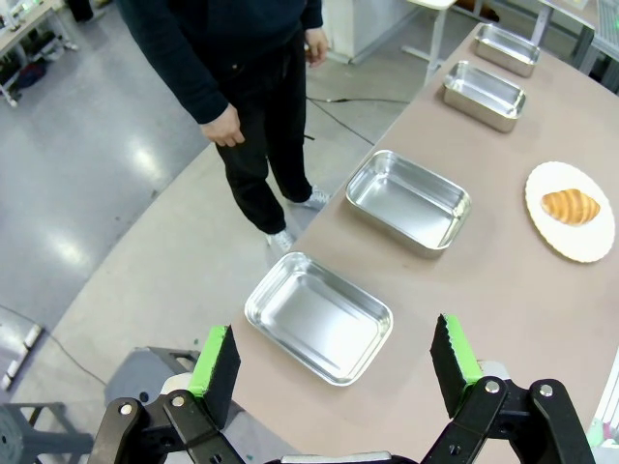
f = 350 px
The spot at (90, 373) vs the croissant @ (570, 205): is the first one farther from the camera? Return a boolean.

true

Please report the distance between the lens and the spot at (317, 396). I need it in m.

Maybe 0.460 metres.

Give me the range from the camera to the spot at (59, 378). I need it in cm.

It's about 135.1 centimetres away.

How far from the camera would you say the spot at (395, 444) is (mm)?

I'd say 419 millimetres.

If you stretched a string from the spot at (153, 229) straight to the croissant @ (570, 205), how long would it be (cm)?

My estimate is 174.0 centimetres.

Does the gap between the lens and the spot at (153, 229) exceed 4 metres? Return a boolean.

false

